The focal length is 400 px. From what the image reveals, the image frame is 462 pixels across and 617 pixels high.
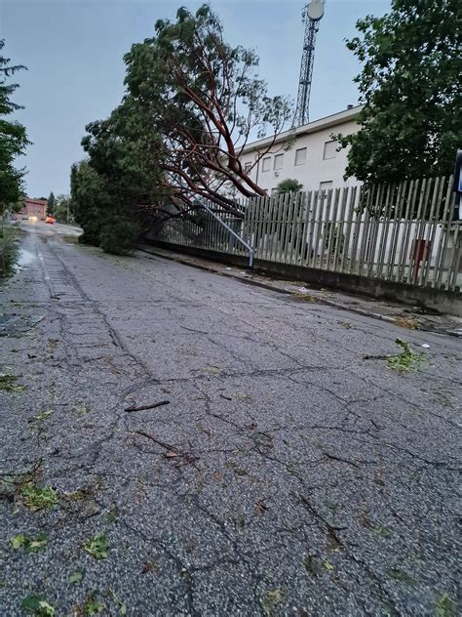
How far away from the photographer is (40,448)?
2.37 metres

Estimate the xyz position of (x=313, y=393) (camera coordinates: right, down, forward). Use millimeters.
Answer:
(727, 753, 3523)

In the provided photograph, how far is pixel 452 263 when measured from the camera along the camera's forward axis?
811 centimetres

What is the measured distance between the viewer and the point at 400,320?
24.5ft

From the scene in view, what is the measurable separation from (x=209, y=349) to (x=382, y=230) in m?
6.84

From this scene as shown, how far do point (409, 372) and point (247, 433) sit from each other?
2.54 metres

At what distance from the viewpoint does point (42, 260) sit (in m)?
13.7

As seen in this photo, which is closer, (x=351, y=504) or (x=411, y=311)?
(x=351, y=504)

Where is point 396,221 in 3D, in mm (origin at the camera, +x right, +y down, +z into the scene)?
(3835, -2025, 9266)

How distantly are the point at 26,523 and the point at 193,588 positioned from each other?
82cm

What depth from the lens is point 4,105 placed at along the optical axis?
485 inches

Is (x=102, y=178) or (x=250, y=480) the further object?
(x=102, y=178)

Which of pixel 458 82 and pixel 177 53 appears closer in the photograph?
pixel 458 82

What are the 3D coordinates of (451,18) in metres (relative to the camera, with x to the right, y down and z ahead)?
(4.75, -6.24, 8.59)

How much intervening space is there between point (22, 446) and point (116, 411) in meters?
0.67

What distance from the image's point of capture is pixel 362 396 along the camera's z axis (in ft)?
11.7

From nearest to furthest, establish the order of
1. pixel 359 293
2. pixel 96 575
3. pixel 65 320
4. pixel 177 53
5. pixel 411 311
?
pixel 96 575, pixel 65 320, pixel 411 311, pixel 359 293, pixel 177 53

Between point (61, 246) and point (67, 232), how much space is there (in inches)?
780

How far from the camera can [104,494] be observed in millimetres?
2012

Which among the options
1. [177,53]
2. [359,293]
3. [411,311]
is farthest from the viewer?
[177,53]

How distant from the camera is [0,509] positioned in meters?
1.86

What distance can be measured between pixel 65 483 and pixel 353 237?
9.83 m

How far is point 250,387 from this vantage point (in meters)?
3.57
